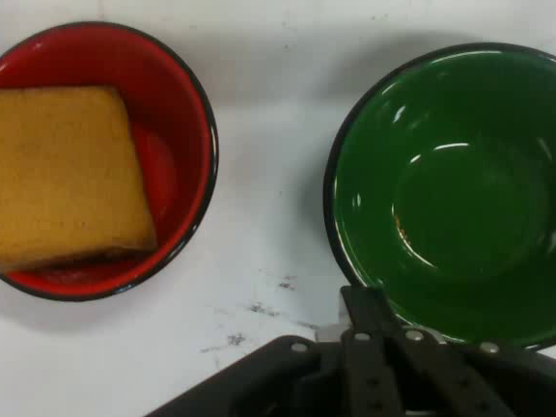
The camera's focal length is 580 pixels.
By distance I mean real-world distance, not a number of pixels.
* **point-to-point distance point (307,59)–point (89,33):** 13.6 centimetres
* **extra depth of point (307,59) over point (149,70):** 5.5 centimetres
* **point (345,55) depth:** 38.0 centimetres
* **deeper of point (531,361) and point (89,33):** Point (89,33)
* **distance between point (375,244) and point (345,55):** 13.0 centimetres
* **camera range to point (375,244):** 33.1 centimetres
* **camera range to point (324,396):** 12.8 centimetres
